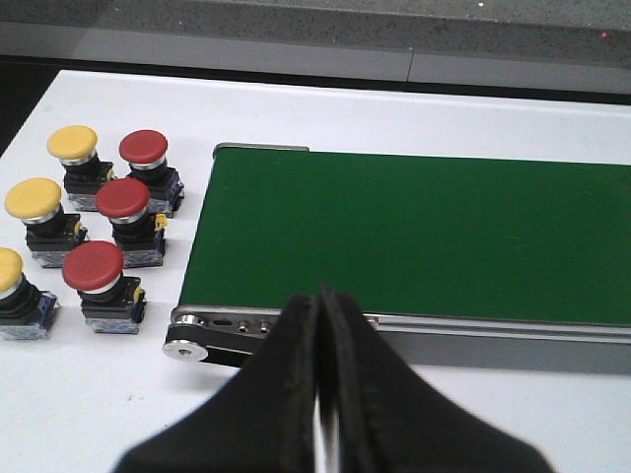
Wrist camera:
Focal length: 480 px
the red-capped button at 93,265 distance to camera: 31.6 centimetres
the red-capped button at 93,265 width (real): 3.7 centimetres
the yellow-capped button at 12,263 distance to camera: 31.7 centimetres
